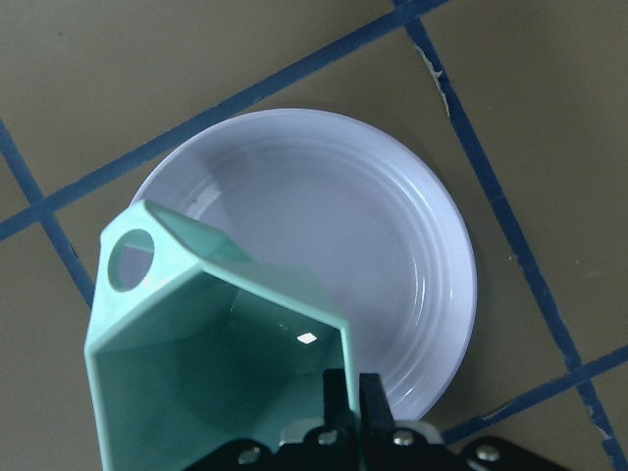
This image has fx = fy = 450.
The scene depth at the cup at (206, 364) is 192mm.
From the viewpoint of this photo, the plate at (334, 226) is 266mm away.
Relative to the camera, the spot at (350, 353) sits at a depth of 136mm.
